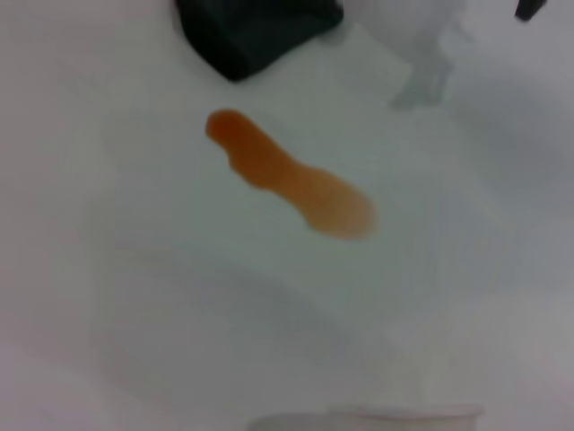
The real-world distance between point column 525, row 362 and point column 47, row 264 is approximately 244 millimeters.
Point column 300, row 400 sits 249 millimeters from the camera.
The Euclidean distance from point column 558, row 183 to point column 300, row 400 measures 241 millimeters.
The 3D distance between point column 89, row 149 and point column 531, row 297 comes to 258 millimeters.
Between point column 492, row 86 and point column 525, row 362, the more distant from the lens is point column 492, row 86.
The z-distance from the camera to point column 89, row 149 is 290 millimeters.
Seen from the camera, point column 558, row 183 lies at a depth of 372 millimeters.
Of point column 531, row 297 and point column 47, row 264, the one nearer the lens is point column 47, row 264.
